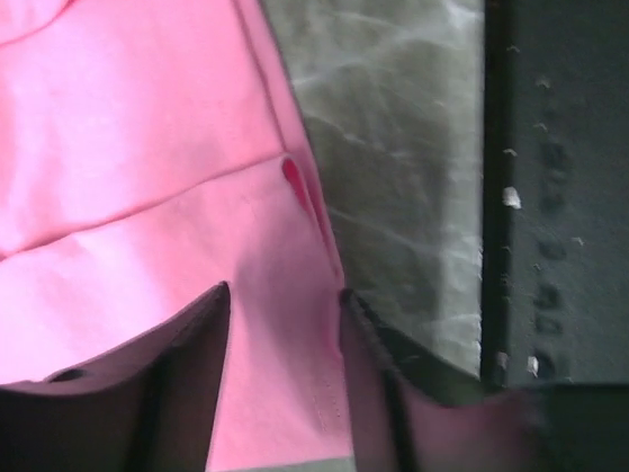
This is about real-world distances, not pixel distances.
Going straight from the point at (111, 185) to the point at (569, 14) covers 0.160 m.
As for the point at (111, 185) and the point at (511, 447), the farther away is the point at (111, 185).
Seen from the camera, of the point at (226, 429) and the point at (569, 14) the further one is the point at (226, 429).
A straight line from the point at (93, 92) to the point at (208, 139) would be 0.051 m long.
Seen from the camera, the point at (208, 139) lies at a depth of 0.154 m.
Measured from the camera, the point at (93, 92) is 0.163 m away.
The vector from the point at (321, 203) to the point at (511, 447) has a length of 0.116 m.
